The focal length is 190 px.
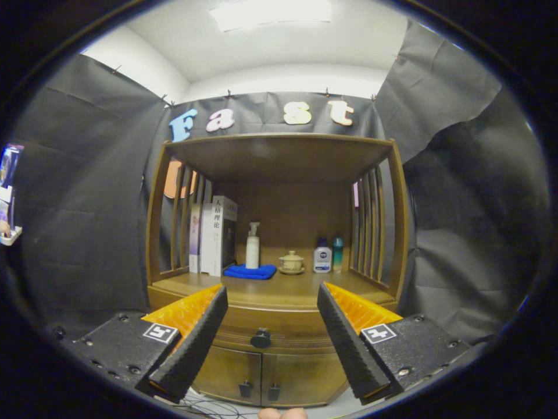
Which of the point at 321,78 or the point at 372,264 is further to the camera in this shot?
the point at 321,78

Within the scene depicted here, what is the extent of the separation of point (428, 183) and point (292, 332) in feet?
3.350

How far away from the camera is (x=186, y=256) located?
1.673 feet

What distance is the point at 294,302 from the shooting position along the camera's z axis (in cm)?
33.1

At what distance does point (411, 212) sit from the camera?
0.871 meters

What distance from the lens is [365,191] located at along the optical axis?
0.524m

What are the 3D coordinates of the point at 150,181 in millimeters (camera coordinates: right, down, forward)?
(-882, -224, 1051)

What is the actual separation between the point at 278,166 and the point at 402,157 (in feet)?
2.926

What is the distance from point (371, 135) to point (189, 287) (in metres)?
1.484

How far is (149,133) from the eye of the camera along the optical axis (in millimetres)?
1031

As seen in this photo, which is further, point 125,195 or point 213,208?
point 125,195

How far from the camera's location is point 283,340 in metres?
0.277

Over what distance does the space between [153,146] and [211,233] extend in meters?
1.144

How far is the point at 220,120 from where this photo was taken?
1289mm

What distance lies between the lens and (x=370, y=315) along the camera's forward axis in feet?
0.275

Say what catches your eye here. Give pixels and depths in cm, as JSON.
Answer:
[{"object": "white pump bottle", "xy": [252, 245], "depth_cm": 62.2}, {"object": "countertop stand books", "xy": [215, 234], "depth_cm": 51.3}, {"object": "folded blue cloth", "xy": [250, 271], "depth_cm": 51.4}, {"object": "dark round knob", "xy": [261, 338], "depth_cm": 25.8}, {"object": "small lidded cup", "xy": [292, 262], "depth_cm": 57.3}]

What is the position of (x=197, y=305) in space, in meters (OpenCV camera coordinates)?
(-0.055, 0.073, 0.101)

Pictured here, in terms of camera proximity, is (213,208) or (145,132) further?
(145,132)
